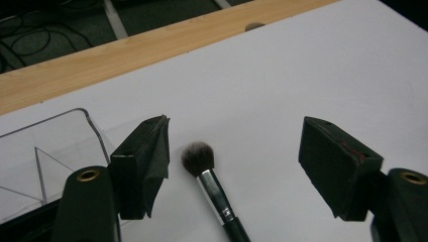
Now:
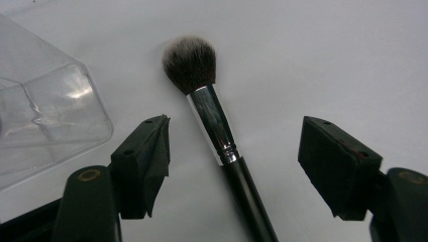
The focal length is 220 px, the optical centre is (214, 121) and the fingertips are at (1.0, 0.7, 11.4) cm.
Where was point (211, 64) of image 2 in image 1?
[211, 156]
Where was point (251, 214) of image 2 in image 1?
out of view
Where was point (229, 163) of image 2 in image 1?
[229, 222]
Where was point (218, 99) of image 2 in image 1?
[217, 178]
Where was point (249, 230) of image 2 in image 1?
out of view
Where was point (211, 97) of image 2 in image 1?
[212, 176]
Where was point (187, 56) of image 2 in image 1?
[196, 153]
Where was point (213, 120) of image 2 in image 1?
[215, 191]
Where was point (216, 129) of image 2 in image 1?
[217, 196]
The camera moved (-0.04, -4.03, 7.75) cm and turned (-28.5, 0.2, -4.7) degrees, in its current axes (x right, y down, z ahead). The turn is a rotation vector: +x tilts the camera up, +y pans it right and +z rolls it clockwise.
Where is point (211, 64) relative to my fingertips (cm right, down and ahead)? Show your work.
Match in image 1: (211, 156)
Lens distortion: small
With the camera's turn undone = (211, 156) rotated by (28.5, -0.2, 4.7) degrees = (212, 43)
Parallax in y = 43 - 64 = -21 px
Pixels from centre = 43 - 121 = -78 px
Depth = (focal length * move down - pixels from centre * move ahead) / parallax = (220 * (-4.03) - (-78) * 7.75) / (-21) = (-886.6 - (-604.5)) / (-21) = -282.1 / (-21) = 13.4 cm
Right of the camera = (x - centre x) * depth / focal length = (211 - 214) * 13.4 / 220 = -0.2 cm
Down from the camera = (y - centre y) * depth / focal length = (64 - 121) * 13.4 / 220 = -3.5 cm
From the fingertips = (right, down, depth) - fingertips = (-0.2, -3.5, 13.4) - (1.0, 0.7, 11.4) = (-1.2, -4.2, 2.0) cm
Would closing now pinch that exact spot? no
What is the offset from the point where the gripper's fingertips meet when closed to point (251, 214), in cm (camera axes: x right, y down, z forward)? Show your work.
Match in image 1: out of view, so can't triangulate
Depth ≈ 14.1 cm
Right of the camera = (x - centre x) * depth / focal length = (251 - 214) * 14.1 / 220 = 2.4 cm
Down from the camera = (y - centre y) * depth / focal length = (214 - 121) * 14.1 / 220 = 6.0 cm
From the fingertips = (right, down, depth) - fingertips = (2.4, 6.0, 14.1) - (1.0, 0.7, 11.4) = (1.4, 5.3, 2.7) cm
Would closing now pinch that exact spot? no
